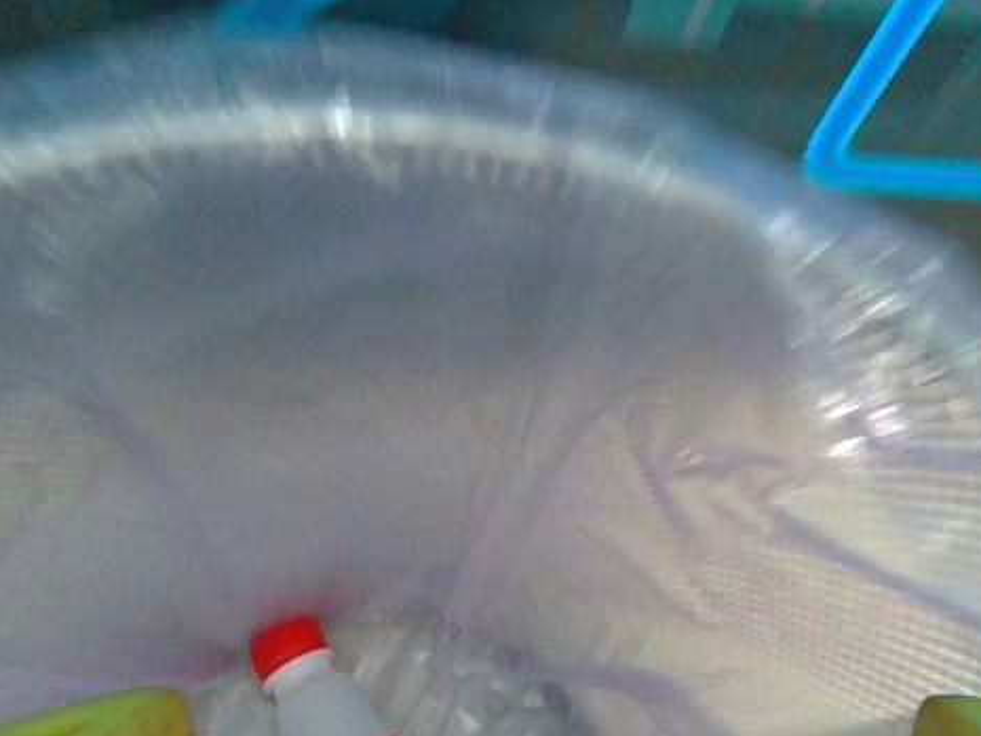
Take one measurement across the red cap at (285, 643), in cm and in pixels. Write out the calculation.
Actual size ~ 3.0 cm
Edge pixels: (252, 661), (319, 626)
Size in pixels = sqrt((319 - 252)**2 + (661 - 626)**2) = 76 px
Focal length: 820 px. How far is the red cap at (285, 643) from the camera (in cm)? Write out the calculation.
Depth = focal length * actual size / size in pixels = 820 * 3.0 / 76 = 32.4 cm
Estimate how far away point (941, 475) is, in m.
0.152
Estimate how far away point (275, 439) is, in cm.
20.5
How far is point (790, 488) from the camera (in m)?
0.175
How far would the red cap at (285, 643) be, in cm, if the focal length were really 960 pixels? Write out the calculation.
Depth = focal length * actual size / size in pixels = 960 * 3.0 / 76 = 37.9 cm
